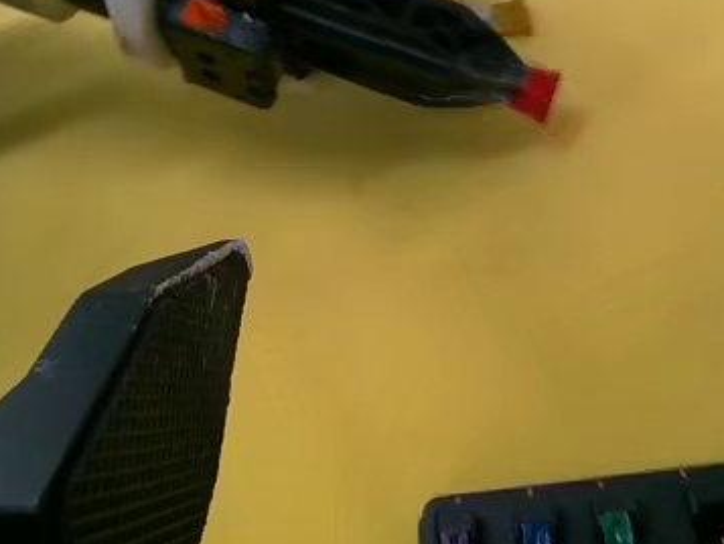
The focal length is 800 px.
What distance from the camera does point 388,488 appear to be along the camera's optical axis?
183 mm

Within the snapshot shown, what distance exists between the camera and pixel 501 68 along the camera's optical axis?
0.728 ft

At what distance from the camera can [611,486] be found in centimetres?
15.0

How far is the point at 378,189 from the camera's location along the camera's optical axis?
0.774 feet

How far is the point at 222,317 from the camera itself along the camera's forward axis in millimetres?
96

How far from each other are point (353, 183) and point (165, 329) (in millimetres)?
165

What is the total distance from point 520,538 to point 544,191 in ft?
0.351

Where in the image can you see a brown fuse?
(508, 17)

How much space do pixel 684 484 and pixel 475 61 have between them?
0.127 m

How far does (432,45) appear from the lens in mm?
219

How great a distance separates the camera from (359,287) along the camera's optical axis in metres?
0.217

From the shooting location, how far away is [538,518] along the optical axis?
0.148 metres

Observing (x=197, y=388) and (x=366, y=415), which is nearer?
(x=197, y=388)

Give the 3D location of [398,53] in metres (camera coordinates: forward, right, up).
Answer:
(0.219, 0.010, 0.061)

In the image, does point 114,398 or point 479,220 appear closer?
point 114,398

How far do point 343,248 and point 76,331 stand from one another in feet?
0.501

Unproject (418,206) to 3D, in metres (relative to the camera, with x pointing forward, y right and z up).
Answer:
(0.229, 0.017, 0.019)

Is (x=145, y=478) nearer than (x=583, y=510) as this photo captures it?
Yes
